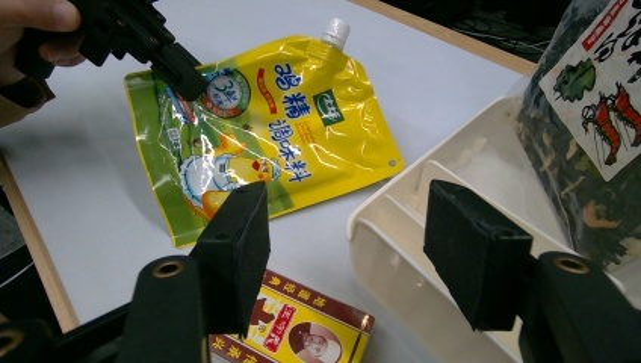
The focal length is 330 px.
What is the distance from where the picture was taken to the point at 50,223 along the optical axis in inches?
10.82

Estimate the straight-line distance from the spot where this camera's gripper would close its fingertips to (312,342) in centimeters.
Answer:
12.0

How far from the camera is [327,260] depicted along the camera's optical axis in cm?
25.2

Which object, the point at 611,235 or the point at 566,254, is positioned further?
the point at 611,235

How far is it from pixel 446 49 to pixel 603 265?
343 millimetres

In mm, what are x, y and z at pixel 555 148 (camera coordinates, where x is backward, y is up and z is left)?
(-224, 22, -161)

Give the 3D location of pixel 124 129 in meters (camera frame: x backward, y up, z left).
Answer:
(-0.347, 0.055, 0.207)

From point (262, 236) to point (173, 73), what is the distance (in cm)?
21.5

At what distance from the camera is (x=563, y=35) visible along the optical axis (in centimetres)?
23.3

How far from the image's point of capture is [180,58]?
252 millimetres

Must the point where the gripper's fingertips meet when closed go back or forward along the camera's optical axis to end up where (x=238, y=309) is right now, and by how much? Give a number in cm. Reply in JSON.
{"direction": "back", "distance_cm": 4.0}

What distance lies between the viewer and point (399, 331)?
21.9 centimetres

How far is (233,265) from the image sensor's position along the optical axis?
0.07 meters

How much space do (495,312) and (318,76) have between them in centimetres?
24.0

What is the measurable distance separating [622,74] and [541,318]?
0.618 feet

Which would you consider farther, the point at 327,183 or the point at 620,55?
the point at 327,183

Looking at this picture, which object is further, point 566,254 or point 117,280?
point 117,280

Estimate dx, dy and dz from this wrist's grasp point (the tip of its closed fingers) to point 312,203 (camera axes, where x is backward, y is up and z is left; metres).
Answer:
(-0.167, -0.012, 0.015)

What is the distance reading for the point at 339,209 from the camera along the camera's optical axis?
28.2cm

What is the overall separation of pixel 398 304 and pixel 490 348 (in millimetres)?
65

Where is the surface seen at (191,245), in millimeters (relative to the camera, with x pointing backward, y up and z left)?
(-259, -51, 102)

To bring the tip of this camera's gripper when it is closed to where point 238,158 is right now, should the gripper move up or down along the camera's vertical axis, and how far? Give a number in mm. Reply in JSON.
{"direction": "up", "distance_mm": 26}

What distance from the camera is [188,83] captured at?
25.4 cm

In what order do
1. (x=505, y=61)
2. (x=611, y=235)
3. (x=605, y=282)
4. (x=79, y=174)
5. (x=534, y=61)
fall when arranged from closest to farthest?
1. (x=605, y=282)
2. (x=611, y=235)
3. (x=79, y=174)
4. (x=505, y=61)
5. (x=534, y=61)

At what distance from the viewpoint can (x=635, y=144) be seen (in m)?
0.17

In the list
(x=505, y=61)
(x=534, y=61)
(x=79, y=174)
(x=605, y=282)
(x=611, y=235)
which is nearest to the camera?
(x=605, y=282)

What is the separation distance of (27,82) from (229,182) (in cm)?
18.3
